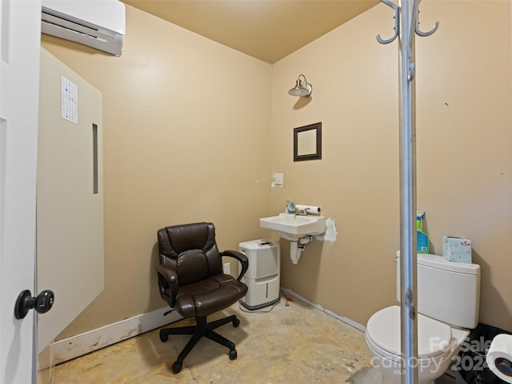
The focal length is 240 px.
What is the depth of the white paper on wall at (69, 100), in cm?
121.7
